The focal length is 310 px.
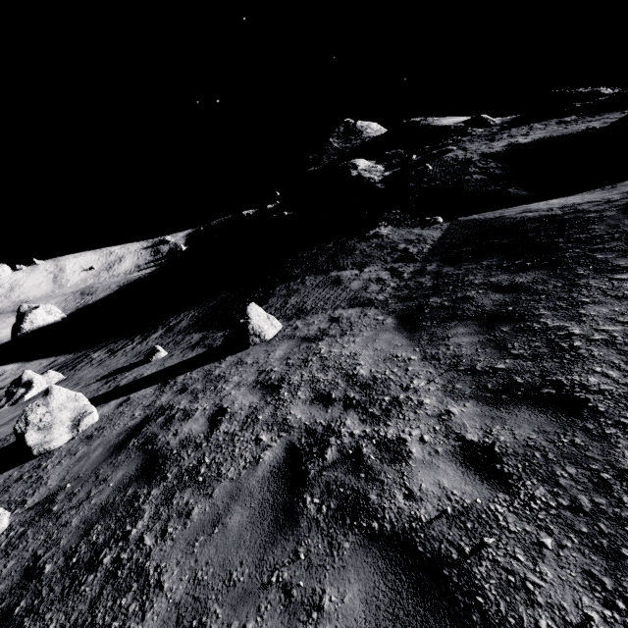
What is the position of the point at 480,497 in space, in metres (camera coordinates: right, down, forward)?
(1.36, 1.50, 2.57)

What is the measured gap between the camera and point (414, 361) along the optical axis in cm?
497

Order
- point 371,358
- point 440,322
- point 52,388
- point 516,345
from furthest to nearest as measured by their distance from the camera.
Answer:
1. point 52,388
2. point 440,322
3. point 371,358
4. point 516,345

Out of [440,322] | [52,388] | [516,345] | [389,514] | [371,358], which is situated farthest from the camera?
[52,388]

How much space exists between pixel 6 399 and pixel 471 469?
17933 millimetres

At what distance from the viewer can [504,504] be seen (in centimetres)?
246

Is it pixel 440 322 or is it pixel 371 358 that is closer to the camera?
pixel 371 358

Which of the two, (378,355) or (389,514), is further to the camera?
(378,355)

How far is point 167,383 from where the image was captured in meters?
8.30

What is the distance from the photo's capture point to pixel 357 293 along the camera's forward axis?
388 inches

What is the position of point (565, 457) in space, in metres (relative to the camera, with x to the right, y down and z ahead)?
(2.10, 1.20, 2.62)

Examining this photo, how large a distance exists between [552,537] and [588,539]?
0.20 m

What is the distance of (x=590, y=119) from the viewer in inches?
830

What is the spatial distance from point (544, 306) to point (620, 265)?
1.59m

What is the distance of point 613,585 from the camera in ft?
6.00

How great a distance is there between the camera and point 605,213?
7512 mm

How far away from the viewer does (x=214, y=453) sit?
436 cm

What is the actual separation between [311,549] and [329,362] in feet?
11.4

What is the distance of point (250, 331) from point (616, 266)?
7.78 meters

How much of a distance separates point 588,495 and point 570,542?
42 centimetres

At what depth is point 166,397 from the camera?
7223 mm

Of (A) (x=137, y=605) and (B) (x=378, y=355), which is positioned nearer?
(A) (x=137, y=605)

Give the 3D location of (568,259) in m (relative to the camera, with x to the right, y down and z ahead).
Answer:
(4.86, -1.04, 5.99)
